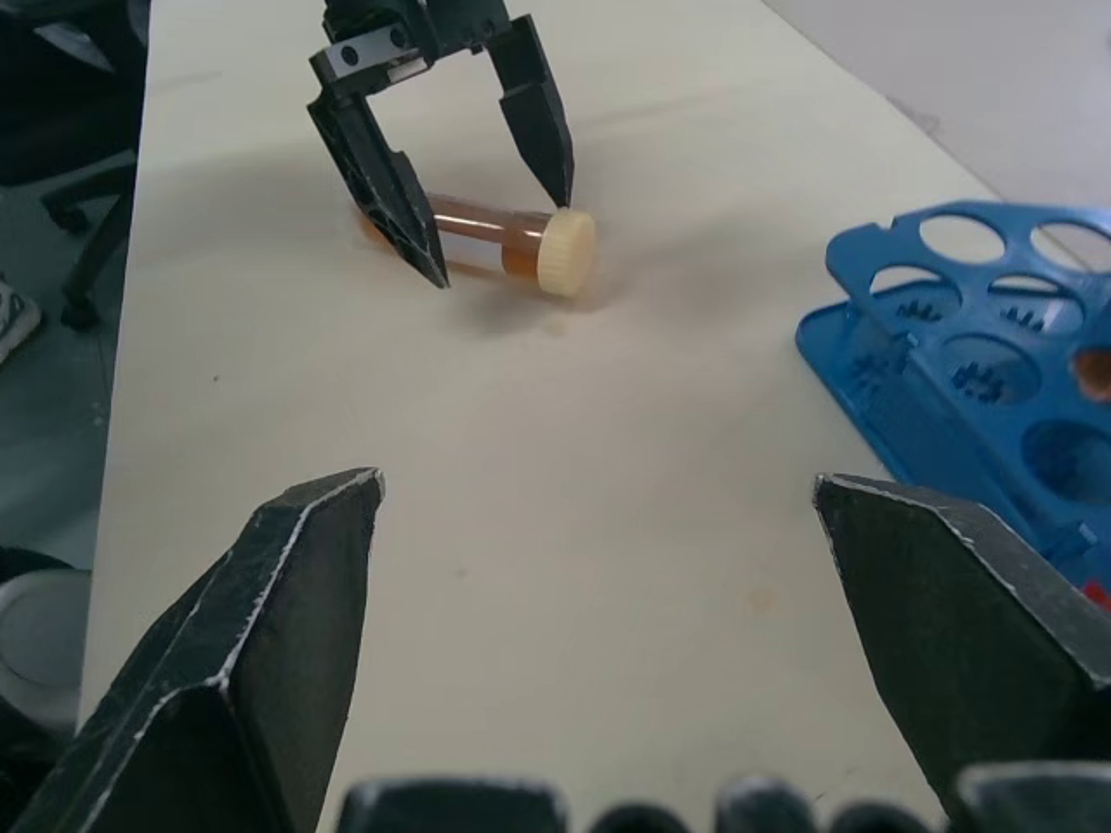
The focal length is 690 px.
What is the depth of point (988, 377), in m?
0.200
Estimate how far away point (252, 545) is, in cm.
6.9
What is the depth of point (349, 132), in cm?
23.5
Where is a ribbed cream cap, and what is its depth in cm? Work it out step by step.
Position in the image: (568, 247)
Opposite edges: (559, 295), (576, 210)
Size in the image = √((576 - 559)² + (295 - 210)²) = 87 px
Physical size ≈ 3.4 cm
Depth = focal length · physical size / size in the image = 690 · 3.4 / 87 = 27.0 cm
